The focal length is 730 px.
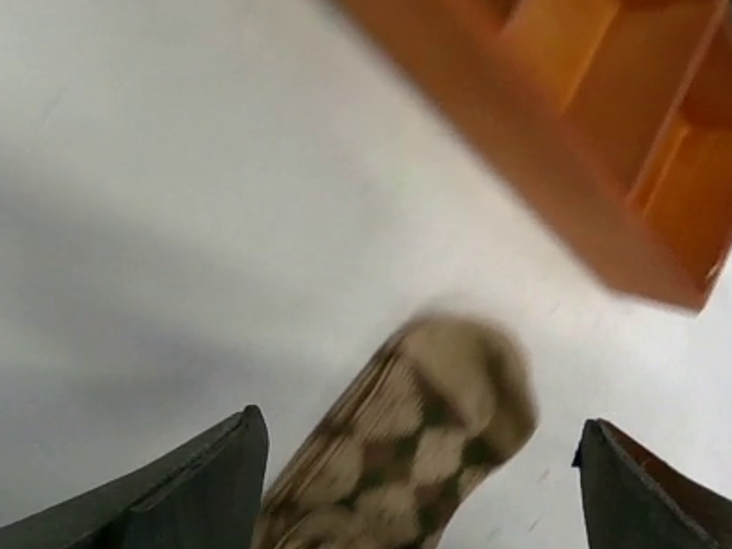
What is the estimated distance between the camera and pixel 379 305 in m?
0.252

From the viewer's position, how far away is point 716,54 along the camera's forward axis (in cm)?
28.5

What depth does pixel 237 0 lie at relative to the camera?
200 mm

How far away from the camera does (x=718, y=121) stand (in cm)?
32.4

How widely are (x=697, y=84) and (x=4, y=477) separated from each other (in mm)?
295

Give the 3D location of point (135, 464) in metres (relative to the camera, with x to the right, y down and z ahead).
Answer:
(-0.065, 0.054, 0.209)

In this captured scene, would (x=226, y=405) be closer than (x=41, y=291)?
No

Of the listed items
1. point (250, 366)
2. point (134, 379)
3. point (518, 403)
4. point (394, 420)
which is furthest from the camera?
point (518, 403)

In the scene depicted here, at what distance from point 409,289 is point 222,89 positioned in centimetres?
9.5

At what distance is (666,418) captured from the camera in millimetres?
405

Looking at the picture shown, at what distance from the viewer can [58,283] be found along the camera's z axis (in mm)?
187

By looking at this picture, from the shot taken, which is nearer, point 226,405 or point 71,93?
point 71,93

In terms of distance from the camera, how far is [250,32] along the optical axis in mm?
204

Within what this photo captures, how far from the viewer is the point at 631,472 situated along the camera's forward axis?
104 mm

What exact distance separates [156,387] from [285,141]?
7.9 cm

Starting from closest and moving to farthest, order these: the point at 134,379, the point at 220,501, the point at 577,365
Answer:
the point at 220,501
the point at 134,379
the point at 577,365

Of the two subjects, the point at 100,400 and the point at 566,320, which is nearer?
the point at 100,400

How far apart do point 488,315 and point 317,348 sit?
0.270ft

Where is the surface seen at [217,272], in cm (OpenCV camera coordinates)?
(-4.2, 0.0, 21.3)

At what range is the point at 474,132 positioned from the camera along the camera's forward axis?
24.8 cm

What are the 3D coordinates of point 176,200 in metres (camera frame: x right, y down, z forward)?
(-0.050, -0.019, 0.201)

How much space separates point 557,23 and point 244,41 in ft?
0.424
